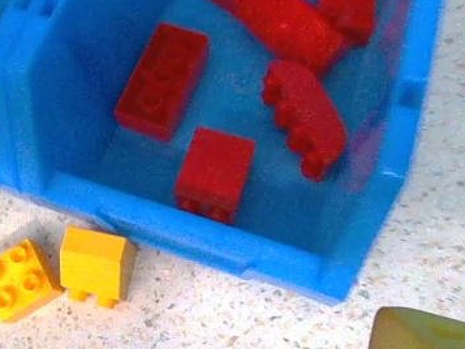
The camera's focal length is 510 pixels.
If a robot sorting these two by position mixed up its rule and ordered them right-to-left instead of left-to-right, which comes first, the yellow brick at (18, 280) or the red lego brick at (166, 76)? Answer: The red lego brick
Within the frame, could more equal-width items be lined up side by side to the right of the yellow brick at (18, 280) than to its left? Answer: Yes
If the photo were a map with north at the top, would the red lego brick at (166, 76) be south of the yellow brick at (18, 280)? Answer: No
